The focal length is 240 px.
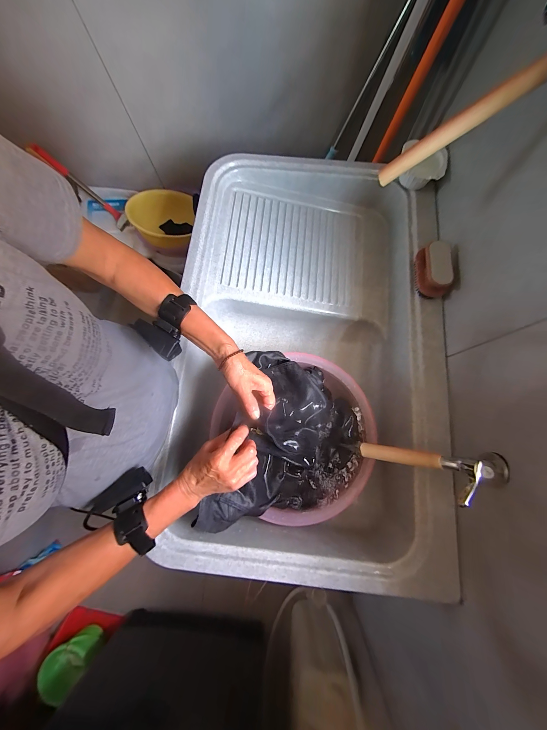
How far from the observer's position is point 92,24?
0.633m

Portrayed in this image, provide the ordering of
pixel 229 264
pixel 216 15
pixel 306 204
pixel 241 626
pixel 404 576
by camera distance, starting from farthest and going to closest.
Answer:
1. pixel 241 626
2. pixel 216 15
3. pixel 306 204
4. pixel 229 264
5. pixel 404 576

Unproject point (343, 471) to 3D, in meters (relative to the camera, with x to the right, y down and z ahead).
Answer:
(0.147, 0.225, 0.509)

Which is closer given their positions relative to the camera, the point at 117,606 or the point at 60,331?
the point at 60,331

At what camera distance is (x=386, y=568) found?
15.84 inches

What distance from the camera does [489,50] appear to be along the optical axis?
50.0 cm

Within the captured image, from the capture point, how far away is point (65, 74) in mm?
759

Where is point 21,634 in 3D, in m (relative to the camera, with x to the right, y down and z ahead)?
(-0.241, 0.258, 0.231)

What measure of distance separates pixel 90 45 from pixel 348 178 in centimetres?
80.6

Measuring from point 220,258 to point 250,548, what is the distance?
1.964 feet

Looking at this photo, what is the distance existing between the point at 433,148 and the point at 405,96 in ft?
1.616

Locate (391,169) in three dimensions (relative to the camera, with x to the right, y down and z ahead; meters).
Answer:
(0.189, -0.313, 0.387)

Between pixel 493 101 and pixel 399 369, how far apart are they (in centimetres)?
40.2

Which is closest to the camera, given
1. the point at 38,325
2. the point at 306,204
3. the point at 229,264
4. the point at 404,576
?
the point at 38,325

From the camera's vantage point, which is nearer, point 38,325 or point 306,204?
point 38,325

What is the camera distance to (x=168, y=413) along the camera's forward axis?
42.2 centimetres

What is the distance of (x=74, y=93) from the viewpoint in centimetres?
80.4

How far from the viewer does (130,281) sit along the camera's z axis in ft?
1.067

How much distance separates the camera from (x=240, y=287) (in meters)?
0.576

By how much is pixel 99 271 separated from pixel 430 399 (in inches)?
22.87

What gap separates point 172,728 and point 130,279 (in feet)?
3.775

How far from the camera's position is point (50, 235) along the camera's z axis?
225mm
